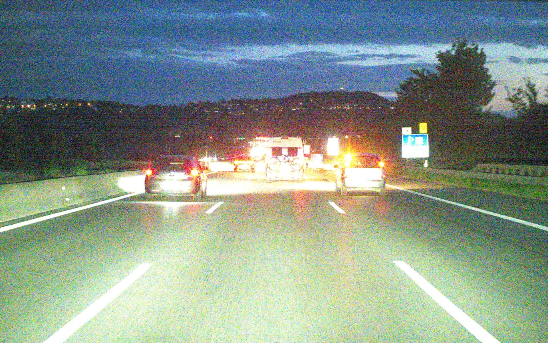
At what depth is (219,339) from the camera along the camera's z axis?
26.6 feet

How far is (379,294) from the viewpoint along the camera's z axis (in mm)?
10766

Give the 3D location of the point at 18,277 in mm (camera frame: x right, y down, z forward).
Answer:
(-3096, 1320, 11912)

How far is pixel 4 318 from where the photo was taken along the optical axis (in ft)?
29.5

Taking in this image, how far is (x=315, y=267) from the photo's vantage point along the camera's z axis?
1339 centimetres

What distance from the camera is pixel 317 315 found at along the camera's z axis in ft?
30.7

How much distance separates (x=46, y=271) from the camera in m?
12.6

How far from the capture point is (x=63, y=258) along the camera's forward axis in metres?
14.0

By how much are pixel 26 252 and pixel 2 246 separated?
1.19 m

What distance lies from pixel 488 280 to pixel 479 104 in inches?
2639

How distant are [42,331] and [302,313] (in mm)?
2515

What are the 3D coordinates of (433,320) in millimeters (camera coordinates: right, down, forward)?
(1500, 1408, 9117)

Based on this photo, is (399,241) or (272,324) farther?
(399,241)

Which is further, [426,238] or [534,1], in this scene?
[534,1]

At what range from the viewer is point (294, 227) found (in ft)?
67.9

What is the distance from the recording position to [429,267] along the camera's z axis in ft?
44.4

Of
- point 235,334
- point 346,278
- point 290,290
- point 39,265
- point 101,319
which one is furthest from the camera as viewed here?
point 39,265

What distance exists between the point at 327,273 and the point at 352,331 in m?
4.23

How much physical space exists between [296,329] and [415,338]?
106 cm

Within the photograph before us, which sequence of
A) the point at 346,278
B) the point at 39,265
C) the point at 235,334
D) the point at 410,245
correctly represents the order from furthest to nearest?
the point at 410,245
the point at 39,265
the point at 346,278
the point at 235,334

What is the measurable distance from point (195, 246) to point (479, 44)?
6612cm

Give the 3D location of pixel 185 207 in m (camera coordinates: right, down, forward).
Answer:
(-2.41, 1.10, 27.37)

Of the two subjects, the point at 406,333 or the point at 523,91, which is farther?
the point at 523,91
